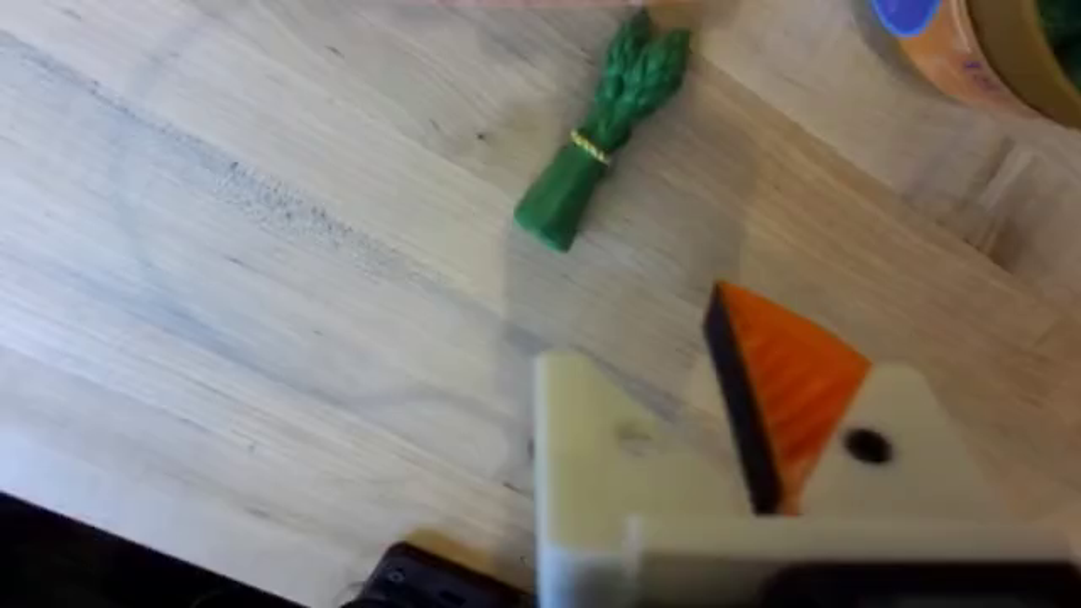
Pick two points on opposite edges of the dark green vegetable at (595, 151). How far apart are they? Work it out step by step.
Real size: about 10.0 cm
Edges: (543, 242), (663, 33)
Apparent size = sqrt((663 - 543)^2 + (242 - 33)^2) = 241 px
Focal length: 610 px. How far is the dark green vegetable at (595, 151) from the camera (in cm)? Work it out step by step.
Depth = focal length * real size / apparent size = 610 * 10.0 / 241 = 25.3 cm
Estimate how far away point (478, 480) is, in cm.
31.8
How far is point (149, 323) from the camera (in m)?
0.290
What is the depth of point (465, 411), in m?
0.307
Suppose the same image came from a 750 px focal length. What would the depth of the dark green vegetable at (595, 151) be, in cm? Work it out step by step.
Depth = focal length * real size / apparent size = 750 * 10.0 / 241 = 31.1 cm
